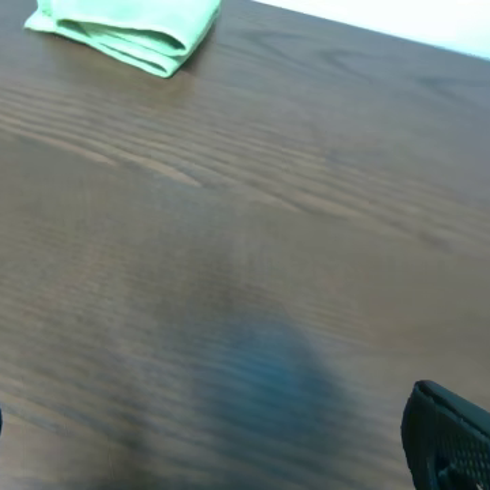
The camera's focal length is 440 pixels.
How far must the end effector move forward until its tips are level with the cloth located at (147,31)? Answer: The remaining forward travel before the fingers are even with the cloth is 36.3 centimeters.
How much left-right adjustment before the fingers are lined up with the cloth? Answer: The left/right gap between the gripper fingers and the cloth measures 4.5 centimeters to the left.
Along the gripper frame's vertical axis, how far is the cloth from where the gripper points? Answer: The vertical component of the cloth's offset from the gripper axis, in the wrist image, is 7.1 centimeters up.
